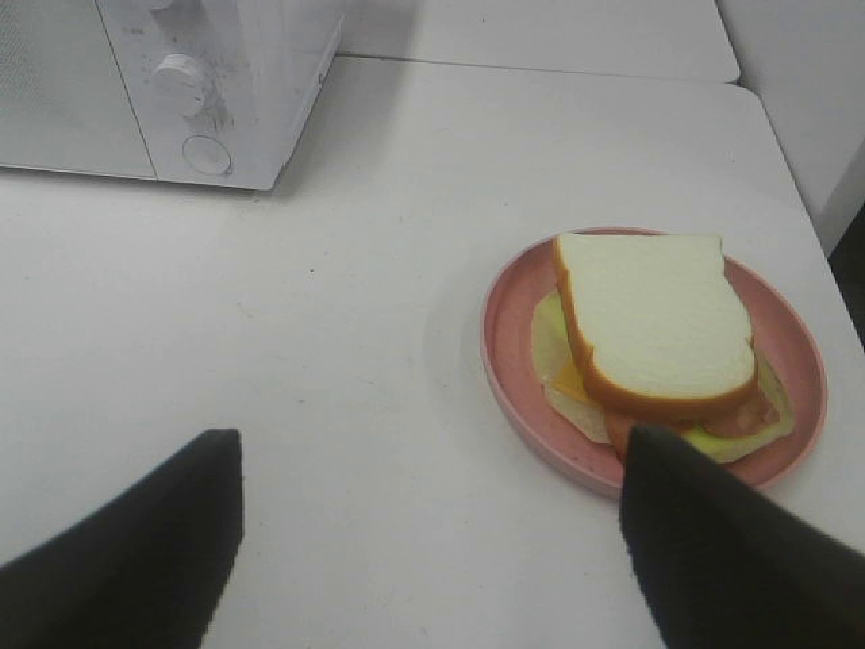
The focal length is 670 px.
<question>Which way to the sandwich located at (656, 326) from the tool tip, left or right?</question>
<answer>Easy: right.</answer>
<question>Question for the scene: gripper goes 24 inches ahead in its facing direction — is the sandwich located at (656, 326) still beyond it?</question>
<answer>Nope.</answer>
